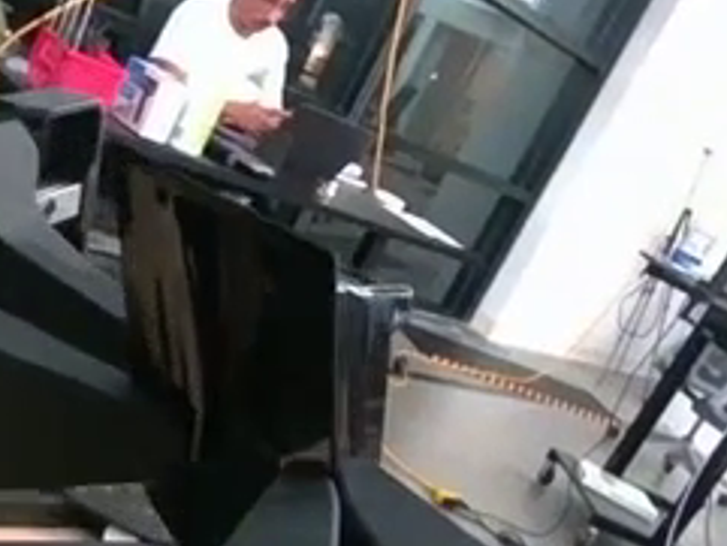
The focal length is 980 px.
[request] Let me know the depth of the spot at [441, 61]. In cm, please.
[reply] 470.9 cm from the camera.
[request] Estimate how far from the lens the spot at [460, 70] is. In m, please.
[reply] That's 4.800 m.
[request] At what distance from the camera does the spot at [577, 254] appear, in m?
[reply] 5.217 m.
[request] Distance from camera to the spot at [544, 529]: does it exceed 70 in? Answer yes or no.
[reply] Yes
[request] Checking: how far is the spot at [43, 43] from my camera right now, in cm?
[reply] I'd estimate 210.2 cm.
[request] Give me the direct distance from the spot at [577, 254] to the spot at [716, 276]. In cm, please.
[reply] Best guess: 167.0 cm.
